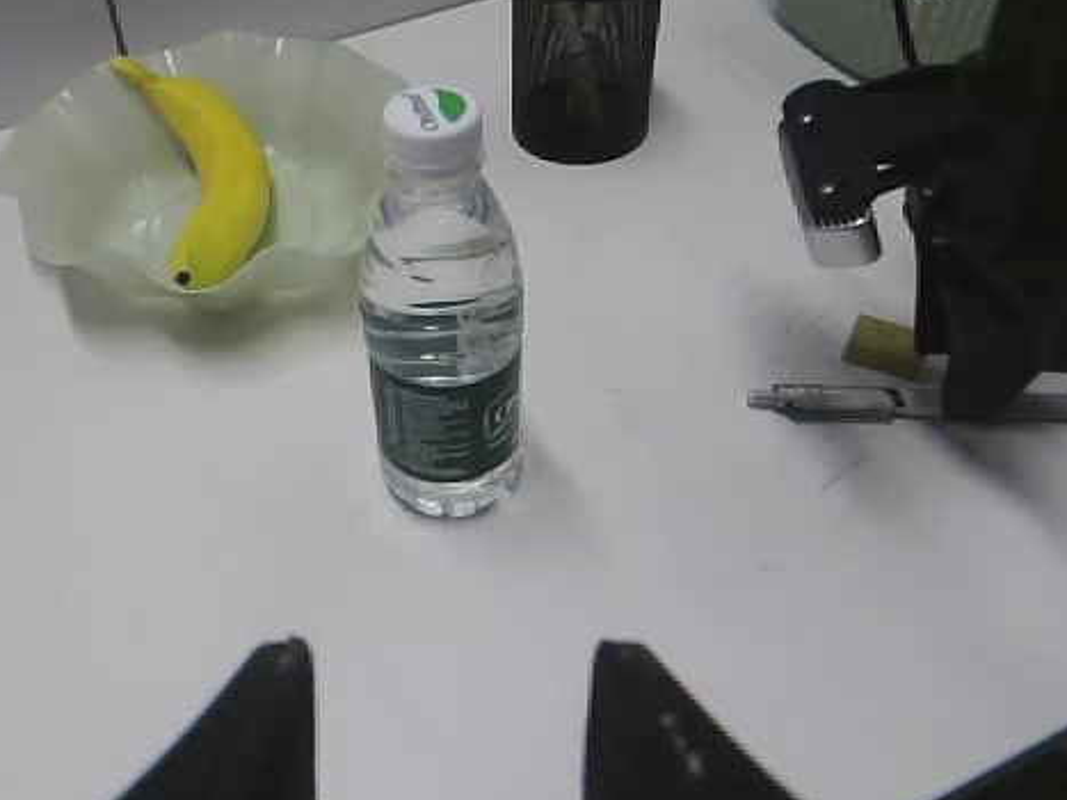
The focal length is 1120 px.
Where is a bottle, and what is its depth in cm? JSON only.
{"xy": [437, 268], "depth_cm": 36.9}
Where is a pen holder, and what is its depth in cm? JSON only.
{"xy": [586, 28], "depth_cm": 56.9}
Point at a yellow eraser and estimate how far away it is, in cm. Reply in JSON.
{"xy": [880, 346], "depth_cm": 49.3}
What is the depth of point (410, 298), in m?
0.374
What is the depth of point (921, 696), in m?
0.390
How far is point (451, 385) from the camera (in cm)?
39.6
